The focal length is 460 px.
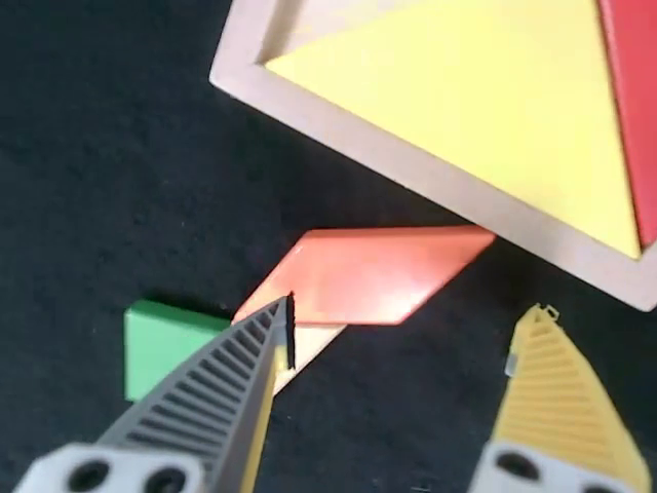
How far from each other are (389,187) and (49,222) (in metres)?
0.11

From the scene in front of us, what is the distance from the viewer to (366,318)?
12.9 centimetres

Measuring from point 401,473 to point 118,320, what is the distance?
0.10 meters

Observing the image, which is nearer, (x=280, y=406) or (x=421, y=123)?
(x=421, y=123)

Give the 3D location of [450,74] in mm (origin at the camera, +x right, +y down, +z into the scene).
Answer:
(28, -39, 107)

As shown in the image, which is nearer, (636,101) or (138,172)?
(636,101)

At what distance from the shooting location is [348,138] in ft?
0.38

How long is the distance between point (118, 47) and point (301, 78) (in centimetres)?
5.3

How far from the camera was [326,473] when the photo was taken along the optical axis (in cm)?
15.3

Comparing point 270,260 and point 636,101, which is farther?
point 270,260

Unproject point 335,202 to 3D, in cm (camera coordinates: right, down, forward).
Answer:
(0.2, -1.2, 12.2)

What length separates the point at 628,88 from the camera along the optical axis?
0.10m

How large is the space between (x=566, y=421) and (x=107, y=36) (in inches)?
5.59

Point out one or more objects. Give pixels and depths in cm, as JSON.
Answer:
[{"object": "orange parallelogram", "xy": [375, 271], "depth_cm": 12.4}, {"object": "green square", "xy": [165, 340], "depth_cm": 14.3}]

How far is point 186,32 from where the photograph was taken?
119 mm

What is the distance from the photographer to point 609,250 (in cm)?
11.0

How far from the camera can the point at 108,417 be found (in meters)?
0.17

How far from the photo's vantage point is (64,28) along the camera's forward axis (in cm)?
12.9
